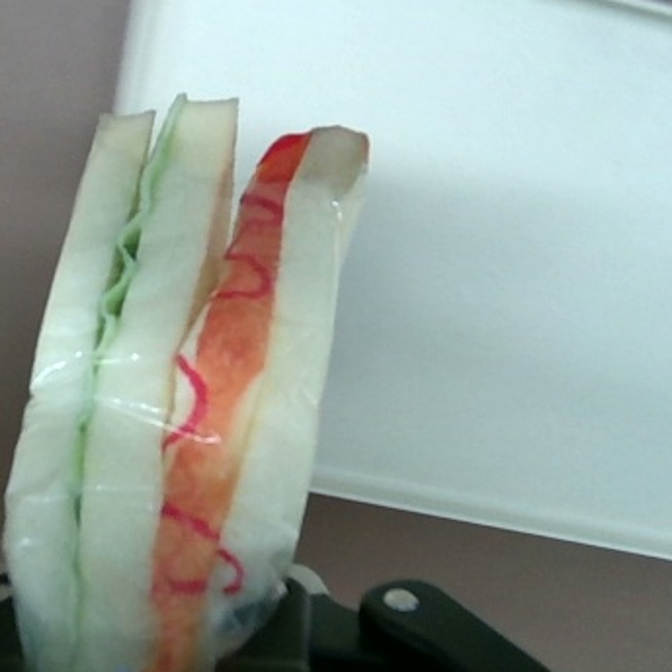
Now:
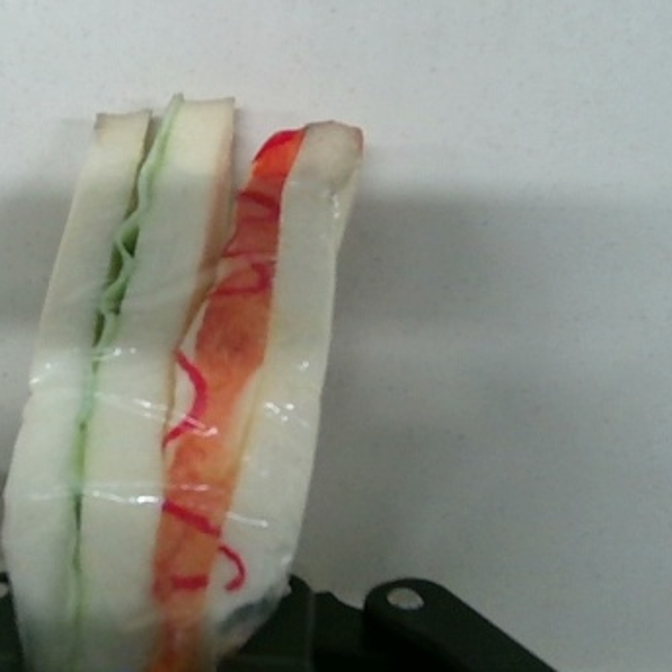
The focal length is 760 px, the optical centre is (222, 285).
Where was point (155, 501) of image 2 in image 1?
moved
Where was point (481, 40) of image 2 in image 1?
[626, 112]
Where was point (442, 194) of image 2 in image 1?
[587, 181]
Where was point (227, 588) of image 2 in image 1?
moved
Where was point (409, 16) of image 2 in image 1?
[595, 95]
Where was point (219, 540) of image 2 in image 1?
moved
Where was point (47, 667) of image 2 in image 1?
on the gripper
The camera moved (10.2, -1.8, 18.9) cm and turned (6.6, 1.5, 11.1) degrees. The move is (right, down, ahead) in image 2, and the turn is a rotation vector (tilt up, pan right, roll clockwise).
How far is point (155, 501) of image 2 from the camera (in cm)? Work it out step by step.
Match in image 1: it moved, so can't triangulate
Estimated depth: about 10.2 cm
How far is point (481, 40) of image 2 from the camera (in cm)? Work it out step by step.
Match in image 1: (626, 112)
Lens distortion: small
Without the rotation = (626, 112) rotated by (-6.6, -1.5, -11.1) degrees = (561, 134)
Shift in y = 134 - 40 = 94 px
Pixels from centre = 134 - 285 = -151 px
Depth = (focal length * move down - pixels from centre * move ahead) / shift = (760 * (-1.8) - (-151) * 18.9) / 94 = (-1368 - (-2853.9)) / 94 = 1485.9 / 94 = 15.8 cm
